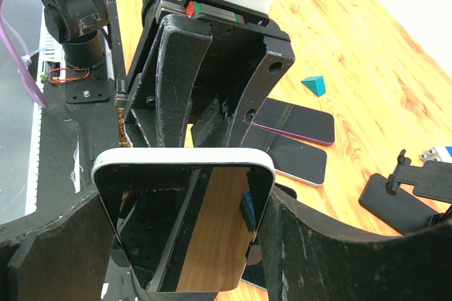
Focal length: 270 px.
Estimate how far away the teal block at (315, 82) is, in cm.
55.3
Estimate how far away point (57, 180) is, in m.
0.372
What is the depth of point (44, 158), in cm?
38.7
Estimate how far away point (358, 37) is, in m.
0.640
